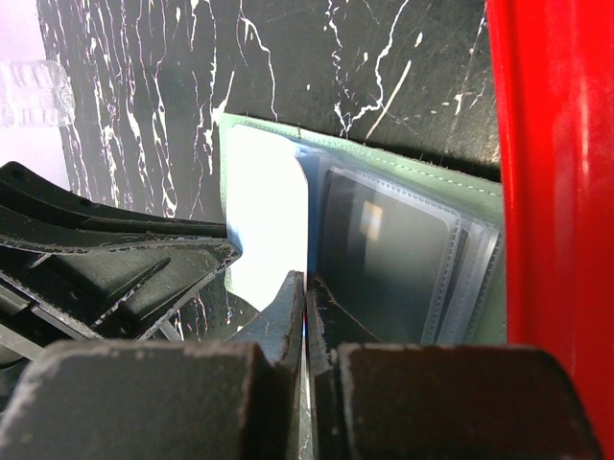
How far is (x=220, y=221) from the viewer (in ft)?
0.755

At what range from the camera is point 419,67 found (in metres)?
0.112

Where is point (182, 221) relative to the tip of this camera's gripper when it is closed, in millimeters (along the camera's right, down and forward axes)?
(-67, -26, 53)

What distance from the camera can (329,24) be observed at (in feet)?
0.438

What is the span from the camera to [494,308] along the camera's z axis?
109 mm

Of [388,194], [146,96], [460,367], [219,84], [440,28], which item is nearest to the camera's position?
[460,367]

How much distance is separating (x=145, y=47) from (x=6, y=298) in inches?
7.14

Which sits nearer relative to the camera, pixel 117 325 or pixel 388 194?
pixel 388 194

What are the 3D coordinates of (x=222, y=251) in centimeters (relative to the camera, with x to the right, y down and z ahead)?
(-4.6, 0.9, 19.4)

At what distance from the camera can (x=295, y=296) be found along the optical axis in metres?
0.115

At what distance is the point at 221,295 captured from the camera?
0.253 m

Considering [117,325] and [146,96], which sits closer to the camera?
[117,325]

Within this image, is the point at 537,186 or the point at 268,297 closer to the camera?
the point at 537,186

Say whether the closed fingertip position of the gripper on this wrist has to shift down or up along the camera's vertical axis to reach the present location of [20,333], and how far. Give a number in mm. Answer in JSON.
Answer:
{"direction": "down", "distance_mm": 26}

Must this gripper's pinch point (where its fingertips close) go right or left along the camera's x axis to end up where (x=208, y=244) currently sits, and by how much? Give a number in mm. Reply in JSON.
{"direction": "left", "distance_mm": 50}

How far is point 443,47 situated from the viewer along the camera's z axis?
0.105m

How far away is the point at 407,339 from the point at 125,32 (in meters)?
0.291

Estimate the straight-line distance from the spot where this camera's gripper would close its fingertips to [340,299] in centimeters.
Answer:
1.8

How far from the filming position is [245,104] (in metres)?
0.183

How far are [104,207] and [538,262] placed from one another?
0.203 m

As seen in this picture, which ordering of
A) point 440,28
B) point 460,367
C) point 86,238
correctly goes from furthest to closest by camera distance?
point 86,238, point 440,28, point 460,367

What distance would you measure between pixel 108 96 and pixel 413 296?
0.335 metres

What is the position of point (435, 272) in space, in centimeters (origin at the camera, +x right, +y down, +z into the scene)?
(4.0, 1.2, 12.0)

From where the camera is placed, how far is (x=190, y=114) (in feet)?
0.745

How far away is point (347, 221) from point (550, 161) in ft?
0.284

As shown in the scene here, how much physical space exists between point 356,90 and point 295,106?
0.110ft

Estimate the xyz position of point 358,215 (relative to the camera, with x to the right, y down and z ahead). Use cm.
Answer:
(1.8, -0.7, 14.0)
